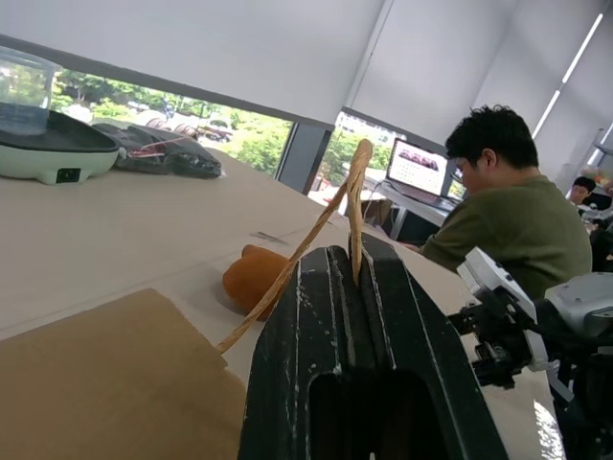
nearer of pixel (493,332) and pixel (89,140):
pixel (493,332)
distance camera to pixel (21,86):
44.6 cm
pixel (398,329) vs pixel (171,63) closest:
pixel (398,329)
foreground pick, pixel (413,254) vs pixel (526,244):
pixel (413,254)
Euclidean pixel (398,329)–pixel (493,332):
25.6 cm
